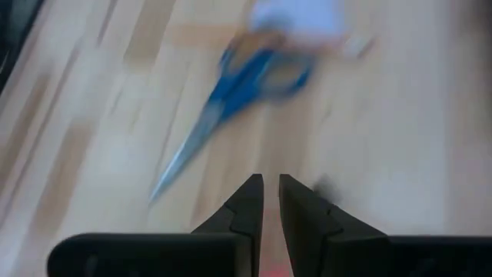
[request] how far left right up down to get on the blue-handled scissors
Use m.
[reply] right by 0.012 m, up by 0.033 m
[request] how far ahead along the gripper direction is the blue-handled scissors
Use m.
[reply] approx. 0.131 m
